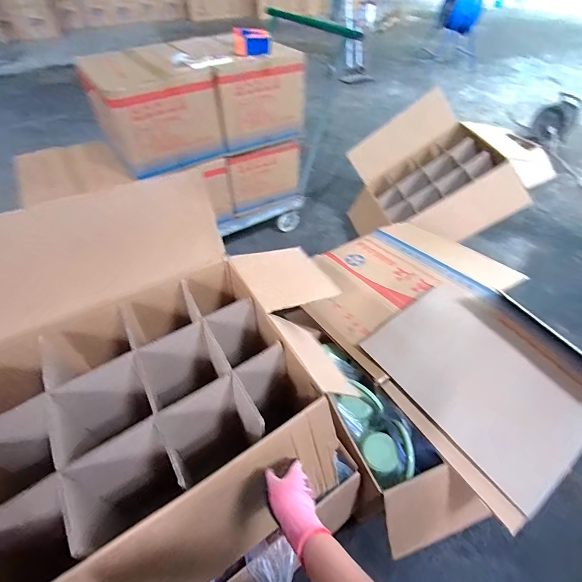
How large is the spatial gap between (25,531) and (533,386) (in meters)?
1.187

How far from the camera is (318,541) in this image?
15.37 inches

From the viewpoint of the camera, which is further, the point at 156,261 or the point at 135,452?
the point at 156,261

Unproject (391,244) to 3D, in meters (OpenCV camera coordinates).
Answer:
(0.427, -0.199, 1.416)

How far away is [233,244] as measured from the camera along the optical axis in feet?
6.599

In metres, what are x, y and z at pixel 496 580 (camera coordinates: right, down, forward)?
(0.629, 0.888, 1.017)

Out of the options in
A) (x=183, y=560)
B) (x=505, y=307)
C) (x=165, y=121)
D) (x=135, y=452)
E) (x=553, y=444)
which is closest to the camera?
(x=183, y=560)

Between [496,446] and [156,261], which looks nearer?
[156,261]

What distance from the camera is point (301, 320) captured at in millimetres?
1332

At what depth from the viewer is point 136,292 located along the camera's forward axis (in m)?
0.757

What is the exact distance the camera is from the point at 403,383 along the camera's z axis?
39.01 inches

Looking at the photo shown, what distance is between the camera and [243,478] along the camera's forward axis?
0.528m

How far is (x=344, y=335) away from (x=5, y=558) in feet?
2.853

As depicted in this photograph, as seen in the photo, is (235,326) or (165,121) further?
(165,121)

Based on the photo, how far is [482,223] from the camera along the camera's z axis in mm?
1606

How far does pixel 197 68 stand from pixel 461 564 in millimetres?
2010

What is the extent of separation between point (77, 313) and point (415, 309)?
36.75 inches

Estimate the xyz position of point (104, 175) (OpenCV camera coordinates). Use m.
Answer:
(-0.845, -0.524, 1.509)

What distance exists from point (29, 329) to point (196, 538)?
0.512m

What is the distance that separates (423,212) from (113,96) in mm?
1427

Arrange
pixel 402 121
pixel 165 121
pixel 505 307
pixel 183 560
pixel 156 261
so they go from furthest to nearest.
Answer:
pixel 402 121, pixel 165 121, pixel 505 307, pixel 156 261, pixel 183 560

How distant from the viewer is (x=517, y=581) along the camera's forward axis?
3.260 ft

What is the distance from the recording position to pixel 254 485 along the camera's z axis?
53.9 centimetres
